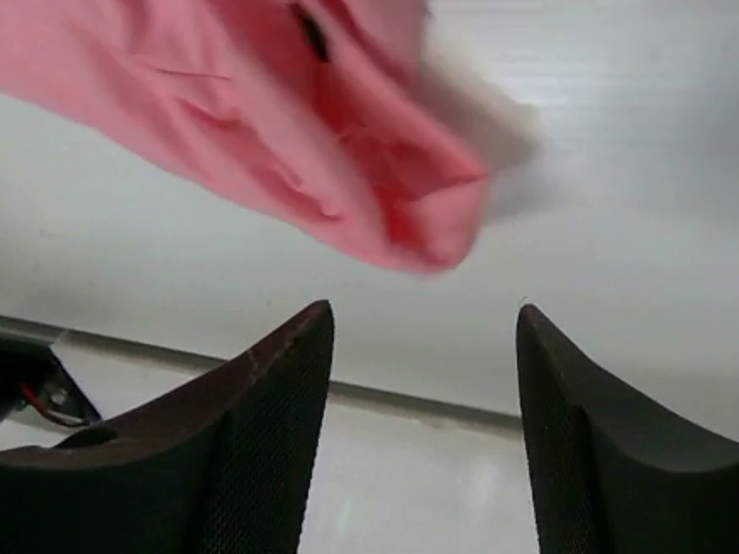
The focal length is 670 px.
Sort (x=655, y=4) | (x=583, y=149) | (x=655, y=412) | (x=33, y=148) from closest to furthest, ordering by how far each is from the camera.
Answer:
(x=655, y=412), (x=655, y=4), (x=583, y=149), (x=33, y=148)

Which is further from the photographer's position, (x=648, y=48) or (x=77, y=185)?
(x=77, y=185)

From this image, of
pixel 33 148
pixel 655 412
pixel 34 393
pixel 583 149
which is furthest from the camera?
pixel 34 393

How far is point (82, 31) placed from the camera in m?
0.294

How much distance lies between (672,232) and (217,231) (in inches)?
8.55

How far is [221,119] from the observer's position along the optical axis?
27.7 centimetres

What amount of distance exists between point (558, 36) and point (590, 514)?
16.2 centimetres

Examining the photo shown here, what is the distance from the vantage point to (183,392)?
10.0cm

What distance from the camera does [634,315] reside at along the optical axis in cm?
24.8

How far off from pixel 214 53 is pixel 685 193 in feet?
0.589

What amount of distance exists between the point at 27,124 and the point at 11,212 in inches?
3.51

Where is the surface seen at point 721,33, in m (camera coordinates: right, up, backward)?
(0.098, 0.068, -0.171)

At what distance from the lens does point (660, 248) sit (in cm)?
22.4

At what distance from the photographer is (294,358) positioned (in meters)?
0.115

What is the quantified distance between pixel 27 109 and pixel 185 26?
13.7 centimetres

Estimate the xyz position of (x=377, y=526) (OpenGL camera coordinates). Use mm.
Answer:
(6, -163, -449)

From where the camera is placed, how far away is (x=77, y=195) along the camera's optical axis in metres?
0.383

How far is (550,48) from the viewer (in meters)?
0.198

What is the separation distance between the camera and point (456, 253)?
23.8cm

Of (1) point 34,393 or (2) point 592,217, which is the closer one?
(2) point 592,217

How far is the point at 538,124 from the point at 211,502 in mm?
174

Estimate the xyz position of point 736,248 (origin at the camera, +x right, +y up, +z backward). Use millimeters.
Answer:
(122, 9, -209)

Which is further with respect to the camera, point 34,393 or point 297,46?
point 34,393
